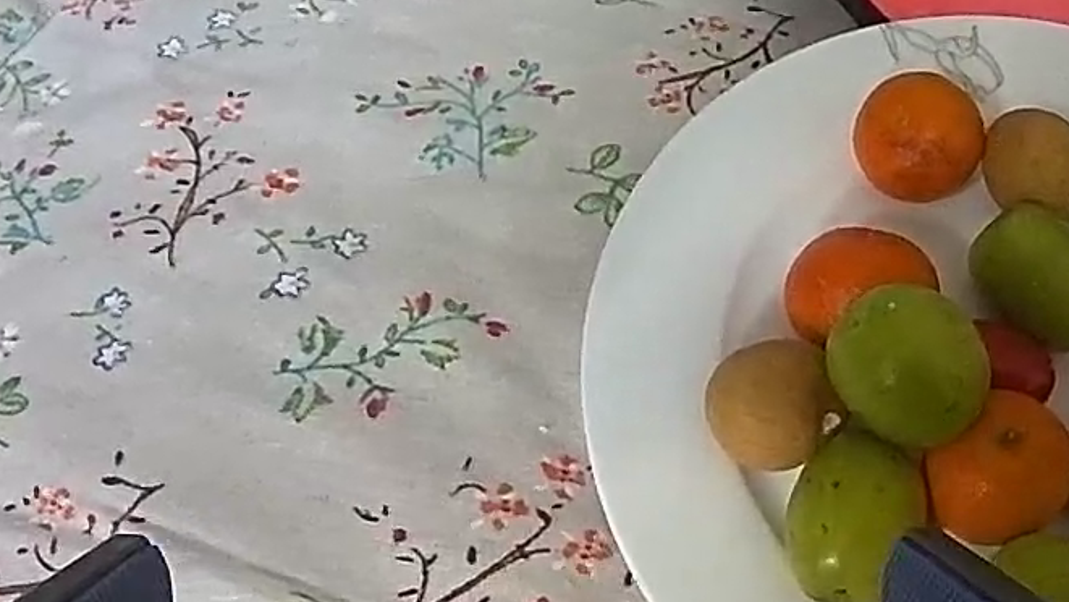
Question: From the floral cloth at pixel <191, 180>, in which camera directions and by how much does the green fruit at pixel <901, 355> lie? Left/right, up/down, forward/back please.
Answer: 16.1 cm to the right; 3.9 cm down; 10.1 cm back

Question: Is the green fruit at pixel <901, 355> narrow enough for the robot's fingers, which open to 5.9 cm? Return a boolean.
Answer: true

